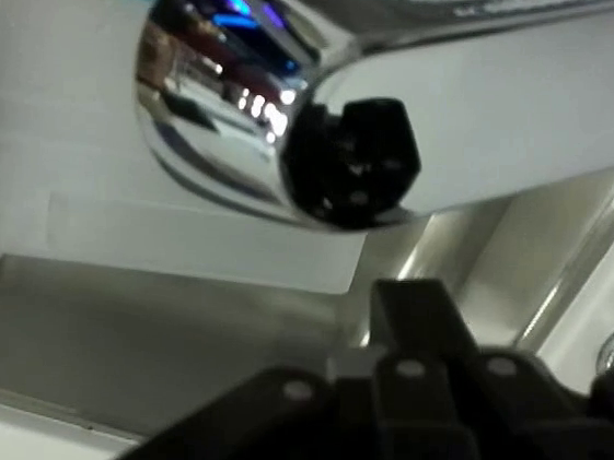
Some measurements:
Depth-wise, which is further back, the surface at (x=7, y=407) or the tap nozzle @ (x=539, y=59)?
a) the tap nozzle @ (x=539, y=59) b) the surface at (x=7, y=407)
b
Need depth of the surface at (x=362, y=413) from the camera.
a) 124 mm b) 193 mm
a
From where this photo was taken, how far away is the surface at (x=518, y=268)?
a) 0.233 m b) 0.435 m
b
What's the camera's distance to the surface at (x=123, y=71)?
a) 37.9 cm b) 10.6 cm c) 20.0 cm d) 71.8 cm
a
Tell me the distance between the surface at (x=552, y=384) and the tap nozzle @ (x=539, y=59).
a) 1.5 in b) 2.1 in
b
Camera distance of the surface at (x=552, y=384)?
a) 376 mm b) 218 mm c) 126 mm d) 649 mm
c
